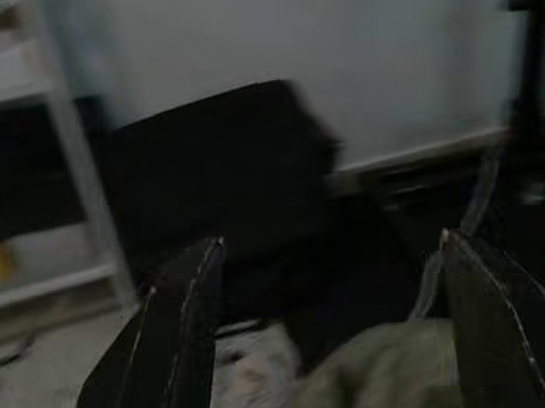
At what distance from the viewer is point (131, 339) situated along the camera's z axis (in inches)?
3.19

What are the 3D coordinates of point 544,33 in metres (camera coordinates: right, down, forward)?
(0.600, -0.378, 1.234)

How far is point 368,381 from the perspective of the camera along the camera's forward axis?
1.935 ft

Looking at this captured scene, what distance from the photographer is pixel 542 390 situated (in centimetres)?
7.1

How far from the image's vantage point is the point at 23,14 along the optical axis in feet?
3.145

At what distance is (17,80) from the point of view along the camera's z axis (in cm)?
98.9

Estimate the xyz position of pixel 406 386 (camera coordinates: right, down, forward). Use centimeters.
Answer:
(13.6, 18.5, 58.7)

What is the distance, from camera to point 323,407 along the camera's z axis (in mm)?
585

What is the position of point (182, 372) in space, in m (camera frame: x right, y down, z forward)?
(-0.012, 0.022, 0.076)

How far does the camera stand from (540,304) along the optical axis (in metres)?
0.078

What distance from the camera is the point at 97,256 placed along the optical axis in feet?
3.821

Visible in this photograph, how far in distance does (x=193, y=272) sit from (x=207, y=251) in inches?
0.72

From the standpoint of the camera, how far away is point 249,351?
3.815 feet
